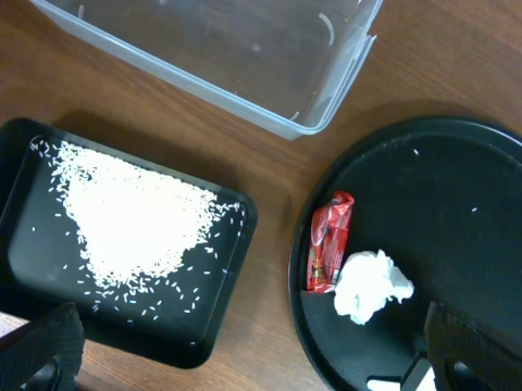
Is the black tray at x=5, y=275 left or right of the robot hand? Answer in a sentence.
For alignment with the black tray at x=5, y=275, the direction of travel is left.
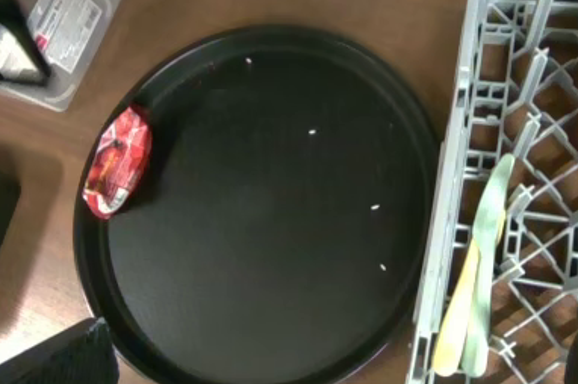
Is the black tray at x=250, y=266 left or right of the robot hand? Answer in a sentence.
For alignment with the black tray at x=250, y=266, the direction of travel is left.
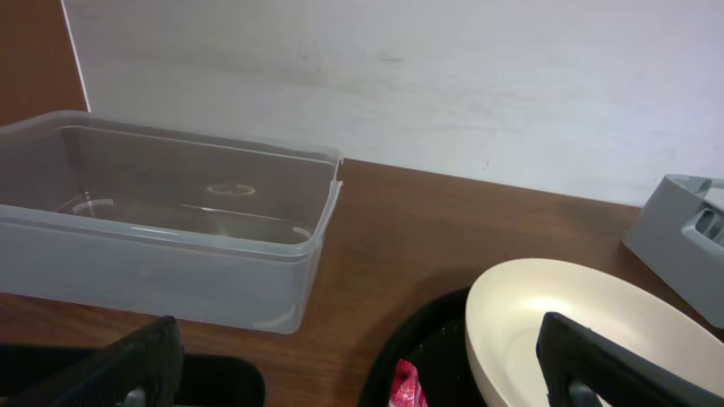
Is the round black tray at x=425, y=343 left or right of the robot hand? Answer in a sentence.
For alignment with the round black tray at x=425, y=343, the direction of travel is right.
